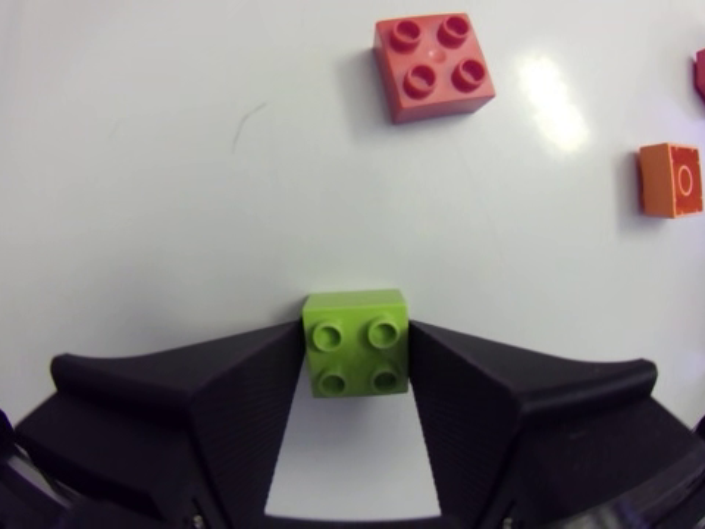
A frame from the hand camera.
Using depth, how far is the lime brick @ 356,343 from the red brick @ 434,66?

approx. 9 cm

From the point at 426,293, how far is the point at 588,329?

approx. 8 cm

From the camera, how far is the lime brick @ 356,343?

approx. 10 cm

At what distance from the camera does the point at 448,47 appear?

approx. 8 cm

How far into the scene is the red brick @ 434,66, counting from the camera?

approx. 8 cm

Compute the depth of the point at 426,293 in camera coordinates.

approx. 12 cm

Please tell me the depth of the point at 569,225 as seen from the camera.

approx. 11 cm

